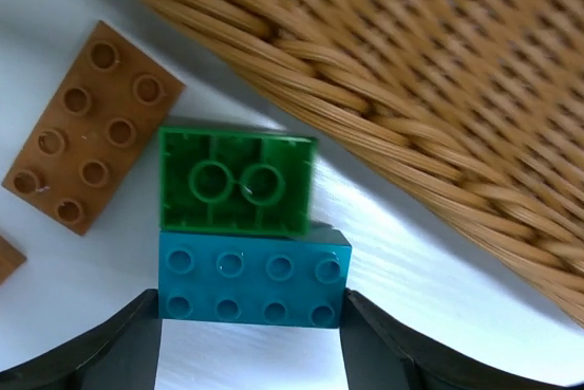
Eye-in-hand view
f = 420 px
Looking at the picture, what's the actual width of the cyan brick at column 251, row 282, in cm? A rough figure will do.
about 3 centimeters
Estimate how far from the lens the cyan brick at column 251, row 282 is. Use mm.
about 137 millimeters
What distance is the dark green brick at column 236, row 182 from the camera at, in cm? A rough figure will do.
about 13 centimeters
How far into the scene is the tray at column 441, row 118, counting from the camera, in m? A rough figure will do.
about 0.14 meters
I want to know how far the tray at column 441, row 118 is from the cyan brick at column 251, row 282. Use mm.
about 87 millimeters
